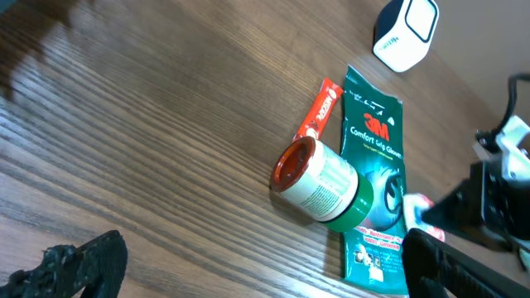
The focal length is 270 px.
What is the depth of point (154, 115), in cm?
23.7
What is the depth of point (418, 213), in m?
0.367
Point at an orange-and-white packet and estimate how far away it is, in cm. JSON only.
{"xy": [313, 124], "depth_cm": 32.9}
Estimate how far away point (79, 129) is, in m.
0.202
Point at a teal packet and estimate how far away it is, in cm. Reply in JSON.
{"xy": [373, 125], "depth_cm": 39.0}
